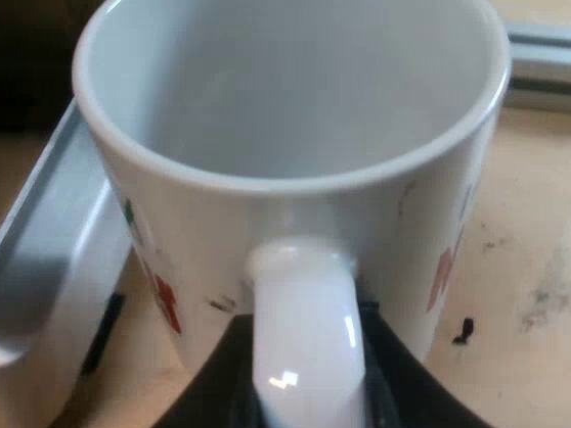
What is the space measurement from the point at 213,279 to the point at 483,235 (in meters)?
0.181

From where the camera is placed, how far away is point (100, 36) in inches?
5.19

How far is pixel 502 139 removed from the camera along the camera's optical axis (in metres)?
0.305

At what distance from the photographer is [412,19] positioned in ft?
0.481

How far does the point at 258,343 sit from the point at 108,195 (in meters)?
0.148

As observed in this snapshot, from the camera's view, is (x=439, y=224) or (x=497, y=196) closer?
(x=439, y=224)

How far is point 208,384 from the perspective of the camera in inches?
3.22

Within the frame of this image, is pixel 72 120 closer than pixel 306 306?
No

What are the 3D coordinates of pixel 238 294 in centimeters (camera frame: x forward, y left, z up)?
(11.9, 0.9, -1.5)

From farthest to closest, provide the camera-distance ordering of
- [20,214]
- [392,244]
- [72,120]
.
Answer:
[72,120] > [20,214] > [392,244]

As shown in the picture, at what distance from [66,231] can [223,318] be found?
106 mm

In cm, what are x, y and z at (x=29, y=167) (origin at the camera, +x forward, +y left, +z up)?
(22.8, 9.2, 1.7)

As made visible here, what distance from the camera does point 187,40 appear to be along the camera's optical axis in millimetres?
154

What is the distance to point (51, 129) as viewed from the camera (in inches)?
9.43

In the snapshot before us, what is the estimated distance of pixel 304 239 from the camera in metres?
0.106

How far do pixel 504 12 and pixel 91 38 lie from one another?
1.005 ft

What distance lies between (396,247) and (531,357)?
0.146m

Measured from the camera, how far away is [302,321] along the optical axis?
0.304 ft

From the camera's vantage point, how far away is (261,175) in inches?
7.16

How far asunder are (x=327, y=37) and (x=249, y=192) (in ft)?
0.252

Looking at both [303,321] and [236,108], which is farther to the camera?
[236,108]

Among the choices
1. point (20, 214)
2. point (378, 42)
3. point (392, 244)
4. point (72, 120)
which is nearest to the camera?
point (392, 244)

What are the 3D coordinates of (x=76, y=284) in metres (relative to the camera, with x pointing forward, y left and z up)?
(0.209, 0.069, -0.023)
